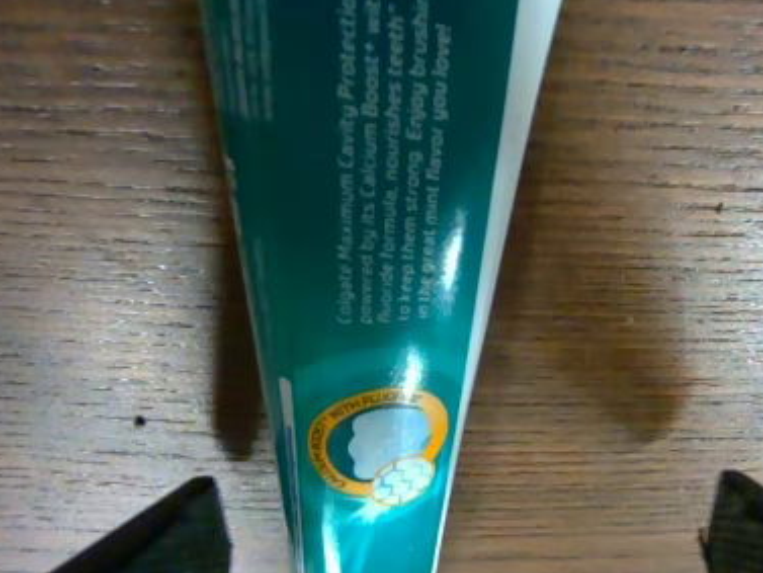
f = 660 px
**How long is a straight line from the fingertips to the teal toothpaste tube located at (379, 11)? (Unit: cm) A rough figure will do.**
Around 7 cm, I'd say.

